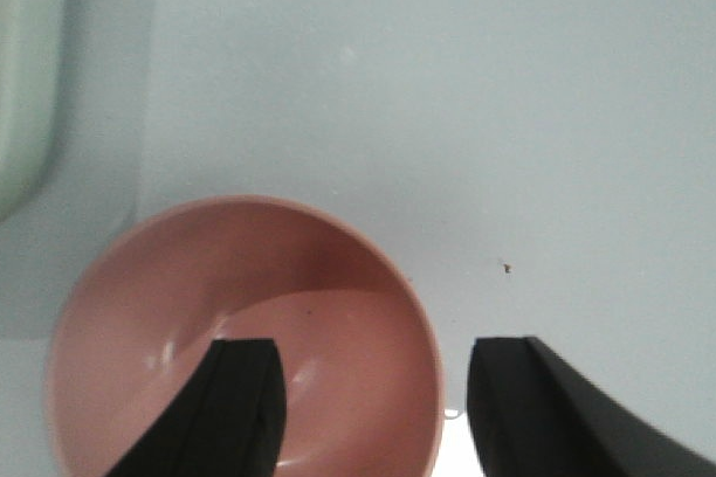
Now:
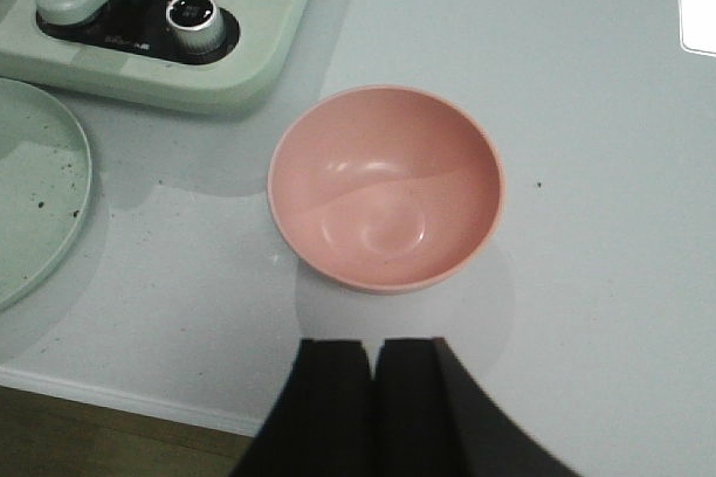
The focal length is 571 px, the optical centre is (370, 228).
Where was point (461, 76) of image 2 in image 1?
[372, 57]
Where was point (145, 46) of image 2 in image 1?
out of view
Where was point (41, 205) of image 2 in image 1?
out of view
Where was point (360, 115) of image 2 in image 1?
[177, 244]
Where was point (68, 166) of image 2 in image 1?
out of view
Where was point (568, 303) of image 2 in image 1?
hidden
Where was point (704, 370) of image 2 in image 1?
out of view
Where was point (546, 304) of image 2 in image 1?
hidden
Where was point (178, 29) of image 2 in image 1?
out of view
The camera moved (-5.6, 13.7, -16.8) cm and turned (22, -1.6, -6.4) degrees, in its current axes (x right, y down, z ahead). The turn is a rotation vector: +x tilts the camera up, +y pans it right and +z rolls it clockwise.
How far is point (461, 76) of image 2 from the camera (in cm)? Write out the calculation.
Match in image 1: (372, 57)
Lens distortion: small
With the camera's turn undone = (372, 57) rotated by (-22, 1.6, 6.4) degrees = (394, 283)
Shift in y = 283 − 76 = 207 px
Pixels from centre = 283 − 228 = 55 px
Depth = (focal length × move down − pixels from centre × move ahead) ÷ shift = (571 × 13.7 − 55 × (-16.8)) ÷ 207 = (7822.7 − (-924)) ÷ 207 = 8746.7 ÷ 207 = 42.3 cm
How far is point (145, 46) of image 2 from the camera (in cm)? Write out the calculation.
Match in image 1: out of view, so can't triangulate
Depth by eye ≈ 35.5 cm
